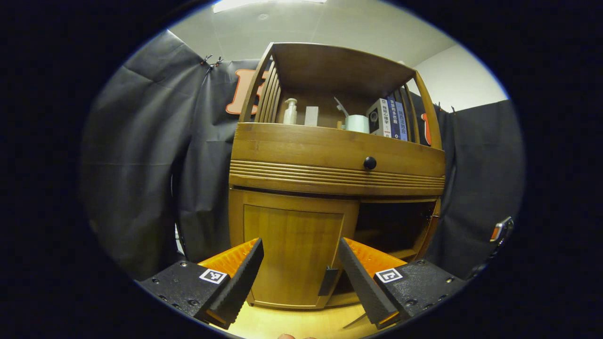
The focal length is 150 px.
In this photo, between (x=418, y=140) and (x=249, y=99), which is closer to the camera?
(x=249, y=99)

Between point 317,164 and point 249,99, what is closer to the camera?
point 317,164

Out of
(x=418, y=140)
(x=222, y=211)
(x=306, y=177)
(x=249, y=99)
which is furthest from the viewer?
(x=222, y=211)

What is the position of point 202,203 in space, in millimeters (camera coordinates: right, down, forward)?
(-419, 151, 533)

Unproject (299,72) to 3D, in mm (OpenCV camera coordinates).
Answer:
(-6, -479, 512)

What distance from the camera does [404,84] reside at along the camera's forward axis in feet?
1.349

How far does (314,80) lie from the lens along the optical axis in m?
0.562

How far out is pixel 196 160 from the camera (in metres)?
0.534

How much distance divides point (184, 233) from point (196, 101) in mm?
703

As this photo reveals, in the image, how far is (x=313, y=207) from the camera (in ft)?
0.900

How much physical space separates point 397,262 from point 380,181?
8.26 inches

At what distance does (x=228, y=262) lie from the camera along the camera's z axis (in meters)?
0.085

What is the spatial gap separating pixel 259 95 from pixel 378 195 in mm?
695

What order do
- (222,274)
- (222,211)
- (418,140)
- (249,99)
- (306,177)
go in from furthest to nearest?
(222,211)
(418,140)
(249,99)
(306,177)
(222,274)

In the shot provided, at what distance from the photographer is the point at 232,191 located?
26.9 cm

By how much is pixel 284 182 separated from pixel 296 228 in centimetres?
10.9

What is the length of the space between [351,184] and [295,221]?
5.22 inches

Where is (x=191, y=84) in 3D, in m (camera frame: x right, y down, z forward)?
(-0.542, -0.493, 0.474)

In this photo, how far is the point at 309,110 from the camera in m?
0.533

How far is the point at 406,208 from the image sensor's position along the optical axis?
16.09 inches

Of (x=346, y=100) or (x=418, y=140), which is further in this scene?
(x=346, y=100)

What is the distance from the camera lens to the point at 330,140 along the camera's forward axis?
26.7cm

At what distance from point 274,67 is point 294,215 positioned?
607 mm
